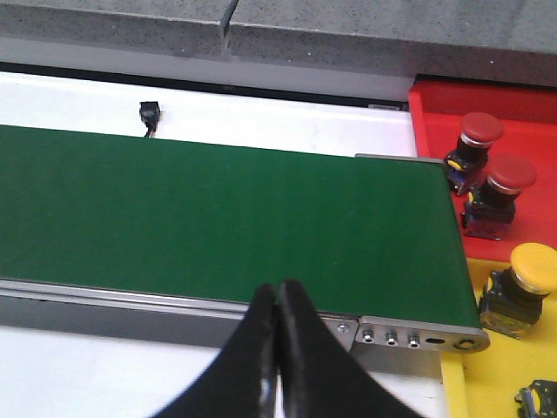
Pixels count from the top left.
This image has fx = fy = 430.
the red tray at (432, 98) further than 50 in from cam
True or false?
false
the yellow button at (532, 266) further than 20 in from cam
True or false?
false
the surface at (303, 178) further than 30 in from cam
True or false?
false
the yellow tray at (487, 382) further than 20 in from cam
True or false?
false
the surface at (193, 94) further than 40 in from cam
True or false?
false
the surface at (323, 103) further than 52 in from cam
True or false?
false
